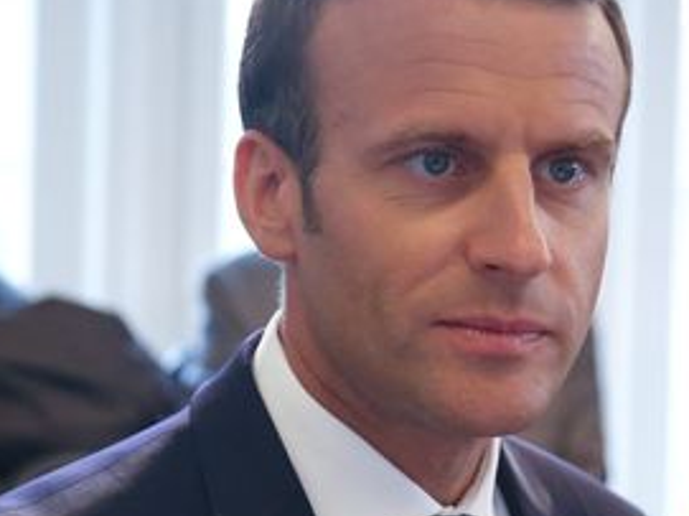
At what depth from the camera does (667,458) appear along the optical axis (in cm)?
412

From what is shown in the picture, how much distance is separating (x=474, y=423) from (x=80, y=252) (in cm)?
261

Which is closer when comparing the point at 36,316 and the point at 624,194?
the point at 36,316

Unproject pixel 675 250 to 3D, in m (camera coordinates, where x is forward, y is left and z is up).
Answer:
(4.08, -0.73, 0.02)

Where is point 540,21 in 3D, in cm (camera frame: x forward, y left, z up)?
(161, -17, 20)

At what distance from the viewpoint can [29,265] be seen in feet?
13.3

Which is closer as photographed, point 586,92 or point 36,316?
point 586,92

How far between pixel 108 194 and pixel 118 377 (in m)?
1.81

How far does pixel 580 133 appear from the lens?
1588 millimetres

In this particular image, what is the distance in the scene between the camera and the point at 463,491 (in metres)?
1.60

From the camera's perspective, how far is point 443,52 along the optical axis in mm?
1580

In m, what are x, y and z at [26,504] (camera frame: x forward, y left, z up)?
(1.47, 0.25, -0.19)

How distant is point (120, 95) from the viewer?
4027 mm

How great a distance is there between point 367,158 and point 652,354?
8.44 feet

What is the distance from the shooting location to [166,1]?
4055mm

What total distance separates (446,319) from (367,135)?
173 mm

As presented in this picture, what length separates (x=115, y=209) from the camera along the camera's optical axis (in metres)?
4.04

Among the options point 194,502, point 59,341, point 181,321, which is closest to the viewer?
point 194,502

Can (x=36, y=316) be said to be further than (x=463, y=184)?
Yes

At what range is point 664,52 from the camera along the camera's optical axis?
4063 millimetres

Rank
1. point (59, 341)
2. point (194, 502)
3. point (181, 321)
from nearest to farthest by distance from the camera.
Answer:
point (194, 502) → point (59, 341) → point (181, 321)

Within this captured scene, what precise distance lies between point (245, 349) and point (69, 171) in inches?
96.1

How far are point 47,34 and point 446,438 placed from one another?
2604 mm
